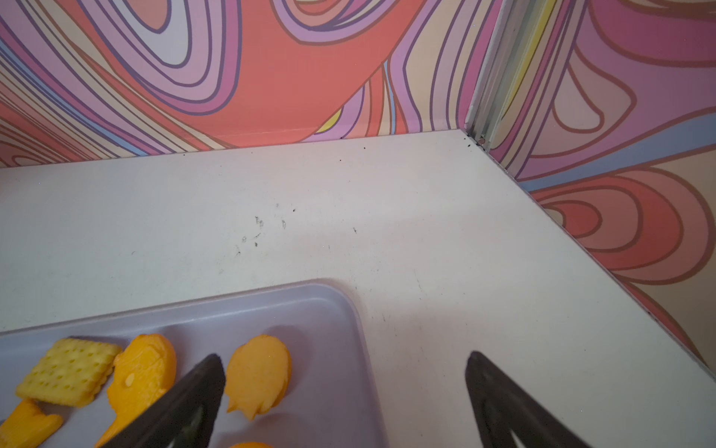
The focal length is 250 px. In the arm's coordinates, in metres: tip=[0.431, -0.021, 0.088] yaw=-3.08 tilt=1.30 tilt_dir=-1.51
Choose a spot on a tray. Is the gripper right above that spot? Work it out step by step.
Tray: at (326, 413)
Spot straight below the gripper: (347, 423)
Gap right in the picture ≈ -0.013 m
Gap up in the picture ≈ 0.005 m
Picture right, in the arm's axes = (cos(yaw), sin(yaw)) = (cos(-3.08), sin(-3.08)) = (-0.998, -0.062)
Picture up, in the arm's axes = (-sin(yaw), cos(yaw)) = (0.062, -0.998)
Move = gap right × picture right + gap up × picture up = -0.013 × (-0.998, -0.062) + 0.005 × (0.062, -0.998) = (0.013, -0.004) m
Target = tip + move = (0.431, -0.021) + (0.013, -0.004) = (0.444, -0.025) m
Distance to move = √(0.013² + (-0.004)²) = 0.014 m
Lined up (within 0.02 m)? 0.014 < 0.02, so yes
